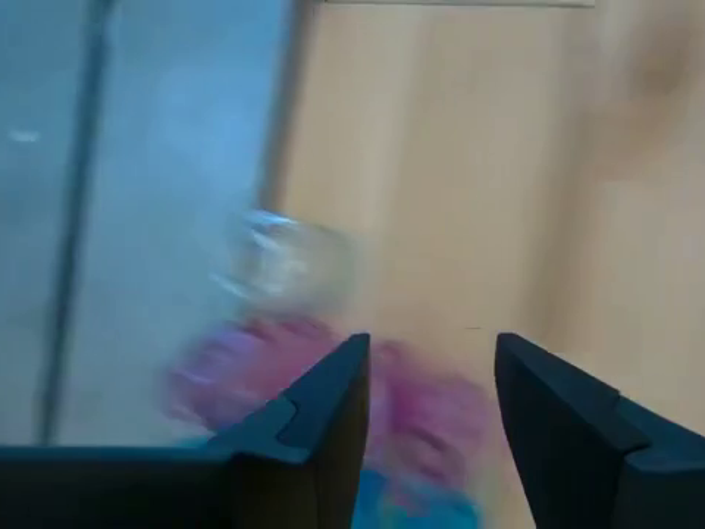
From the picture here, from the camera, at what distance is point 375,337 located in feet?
1.10

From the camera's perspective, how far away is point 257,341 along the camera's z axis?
1.209 feet

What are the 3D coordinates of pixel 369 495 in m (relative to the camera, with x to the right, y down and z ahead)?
(0.011, 0.144, 0.293)

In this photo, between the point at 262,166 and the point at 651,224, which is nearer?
the point at 651,224

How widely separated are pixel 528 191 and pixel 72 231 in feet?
5.30

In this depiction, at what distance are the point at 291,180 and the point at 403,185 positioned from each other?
0.09 m

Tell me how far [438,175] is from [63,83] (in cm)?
169.4

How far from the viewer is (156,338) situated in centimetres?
144.8

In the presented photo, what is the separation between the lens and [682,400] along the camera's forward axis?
0.980 ft

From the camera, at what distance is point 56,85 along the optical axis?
63.40 inches

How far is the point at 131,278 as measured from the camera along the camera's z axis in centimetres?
148.0

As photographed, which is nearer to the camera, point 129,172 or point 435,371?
point 435,371

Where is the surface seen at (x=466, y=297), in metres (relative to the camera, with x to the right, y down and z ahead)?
(0.076, 0.022, 0.313)

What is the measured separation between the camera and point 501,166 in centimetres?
30.6

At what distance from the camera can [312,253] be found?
353 millimetres

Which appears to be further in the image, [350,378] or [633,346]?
[633,346]

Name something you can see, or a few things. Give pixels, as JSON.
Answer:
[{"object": "pink vase", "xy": [231, 373]}, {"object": "clear vase", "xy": [273, 257]}]

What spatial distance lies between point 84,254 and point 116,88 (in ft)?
1.71
